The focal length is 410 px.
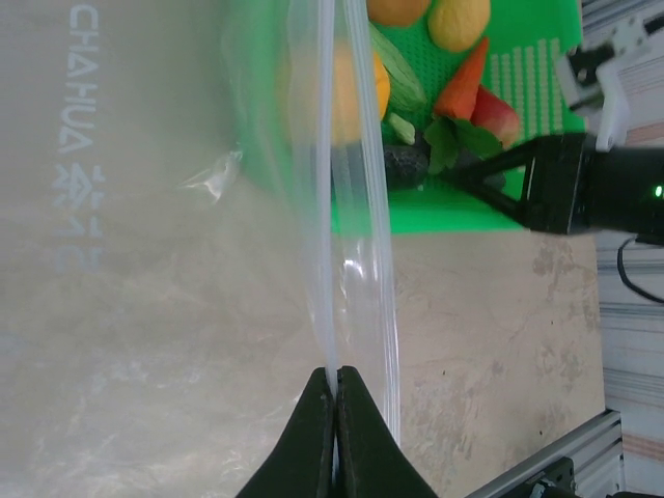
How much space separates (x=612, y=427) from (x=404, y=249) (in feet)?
1.897

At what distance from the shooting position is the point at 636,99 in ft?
2.236

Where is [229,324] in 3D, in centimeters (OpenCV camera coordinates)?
(-6.7, 5.3, 27.6)

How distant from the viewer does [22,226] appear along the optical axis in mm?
210

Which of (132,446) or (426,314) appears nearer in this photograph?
(132,446)

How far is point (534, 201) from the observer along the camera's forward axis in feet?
0.861

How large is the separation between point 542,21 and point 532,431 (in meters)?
0.479

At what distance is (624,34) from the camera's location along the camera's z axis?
0.787ft

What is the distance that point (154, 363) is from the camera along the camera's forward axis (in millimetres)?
245

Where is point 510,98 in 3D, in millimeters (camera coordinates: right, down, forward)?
(191, -154, 418)

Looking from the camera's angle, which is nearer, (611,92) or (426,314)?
(611,92)

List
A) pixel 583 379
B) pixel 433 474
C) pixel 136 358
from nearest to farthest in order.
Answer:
1. pixel 136 358
2. pixel 433 474
3. pixel 583 379

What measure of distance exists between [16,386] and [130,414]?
2.35 inches

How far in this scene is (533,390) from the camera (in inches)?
20.45

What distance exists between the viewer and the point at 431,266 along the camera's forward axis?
1.338 ft

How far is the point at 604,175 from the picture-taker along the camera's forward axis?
9.66 inches

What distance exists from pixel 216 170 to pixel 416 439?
303mm

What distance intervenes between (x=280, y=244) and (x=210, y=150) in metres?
0.083

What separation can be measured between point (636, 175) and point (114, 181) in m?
0.308

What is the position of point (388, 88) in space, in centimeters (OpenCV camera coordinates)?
(4.4, -11.5, 29.4)

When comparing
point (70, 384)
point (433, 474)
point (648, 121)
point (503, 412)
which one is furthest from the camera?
point (648, 121)

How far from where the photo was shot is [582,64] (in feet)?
0.849
